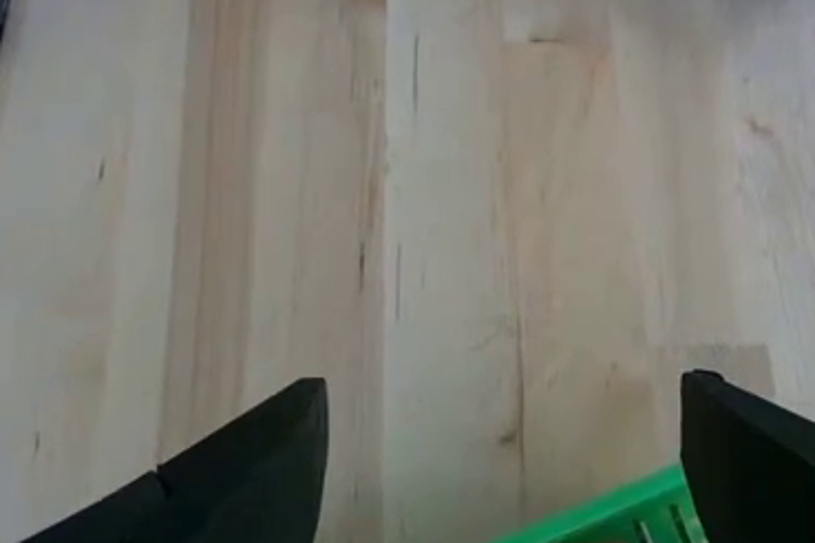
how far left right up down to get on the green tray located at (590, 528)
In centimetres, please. right by 2.6 cm; down by 7.0 cm
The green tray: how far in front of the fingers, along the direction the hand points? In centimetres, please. 6.1 cm
